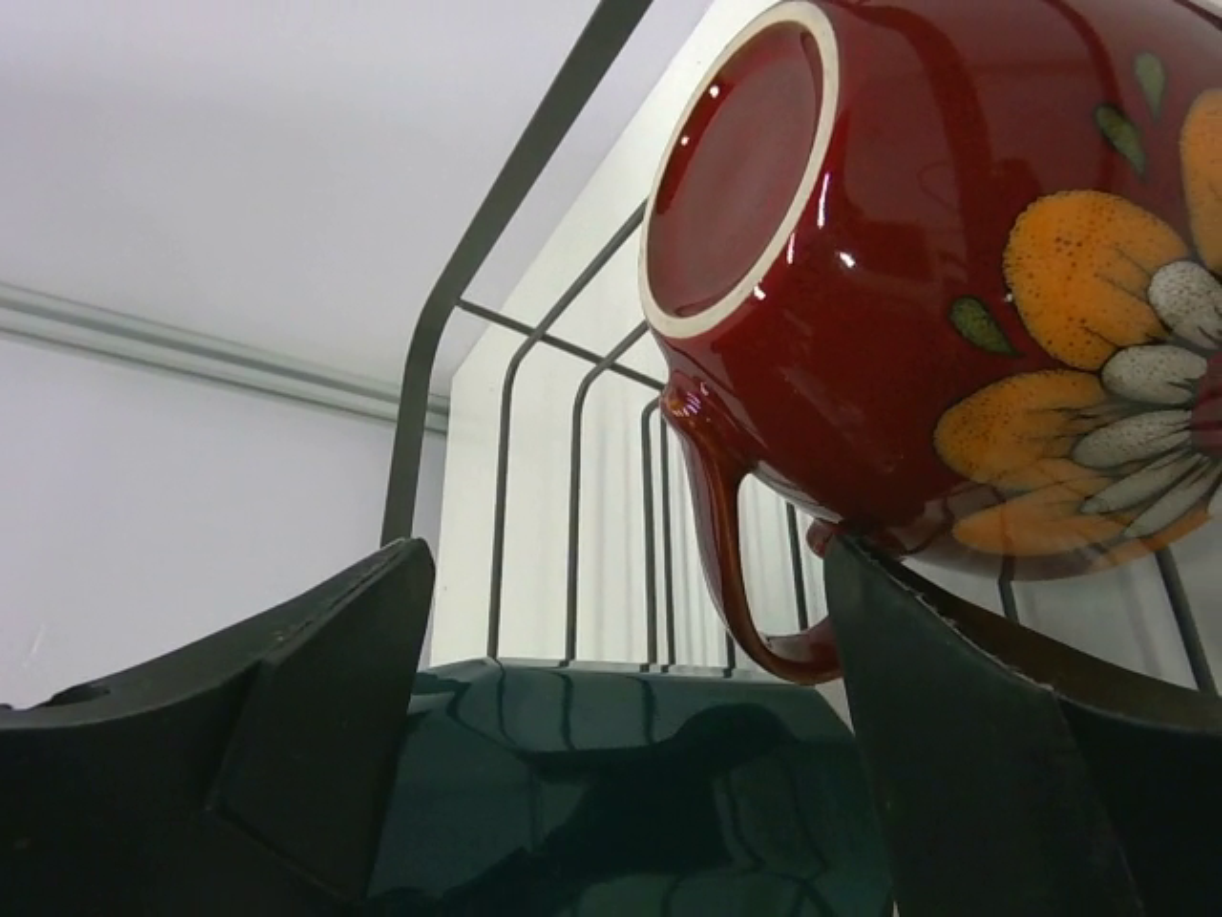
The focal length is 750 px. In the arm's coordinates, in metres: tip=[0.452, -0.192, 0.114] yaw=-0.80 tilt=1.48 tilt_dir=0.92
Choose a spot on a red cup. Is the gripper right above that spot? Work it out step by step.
Red cup: at (930, 239)
Going straight down, the gripper lands at: (930, 629)
Gap right in the picture ≈ 0.080 m
Gap up in the picture ≈ 0.014 m
Picture right, in the arm's axes = (cos(yaw), sin(yaw)) = (cos(-0.80), sin(-0.80)) = (0.697, -0.717)
Picture up, in the arm's axes = (-sin(yaw), cos(yaw)) = (0.717, 0.697)
Move = gap right * picture right + gap up * picture up = 0.080 * (0.697, -0.717) + 0.014 * (0.717, 0.697) = (0.066, -0.048) m
Goal = tip + move = (0.452, -0.192) + (0.066, -0.048) = (0.518, -0.240) m
Length of the move = sqrt(0.066^2 + (-0.048)^2) = 0.082 m
Lined up (within 0.02 m)? 0.082 >= 0.02, so no
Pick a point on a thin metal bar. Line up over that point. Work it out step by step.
Thin metal bar: at (575, 533)
Going straight down, the gripper lands at: (930, 629)
Gap right in the picture ≈ -0.173 m
Gap up in the picture ≈ 0.090 m
Picture right, in the arm's axes = (cos(yaw), sin(yaw)) = (cos(-0.80), sin(-0.80)) = (0.697, -0.717)
Picture up, in the arm's axes = (-sin(yaw), cos(yaw)) = (0.717, 0.697)
Move = gap right * picture right + gap up * picture up = -0.173 * (0.697, -0.717) + 0.090 * (0.717, 0.697) = (-0.056, 0.187) m
Goal = tip + move = (0.452, -0.192) + (-0.056, 0.187) = (0.396, -0.005) m
Length of the move = sqrt((-0.056)^2 + 0.187^2) = 0.195 m
Lined up before moving (within 0.02 m)? 0.195 >= 0.02, so no
